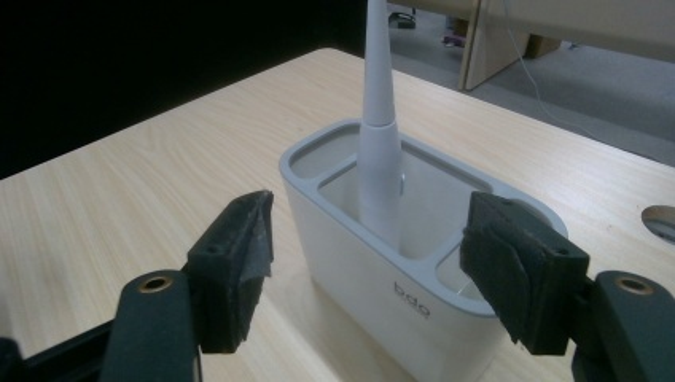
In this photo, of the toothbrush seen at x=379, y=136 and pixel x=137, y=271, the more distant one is pixel x=137, y=271.
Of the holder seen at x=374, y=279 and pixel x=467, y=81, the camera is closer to the holder seen at x=374, y=279.
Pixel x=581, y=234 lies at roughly 28.8 cm from the camera.
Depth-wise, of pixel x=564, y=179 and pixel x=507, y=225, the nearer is pixel x=507, y=225.
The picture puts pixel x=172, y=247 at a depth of 30.9 cm.
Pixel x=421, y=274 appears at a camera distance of 14.3 cm.
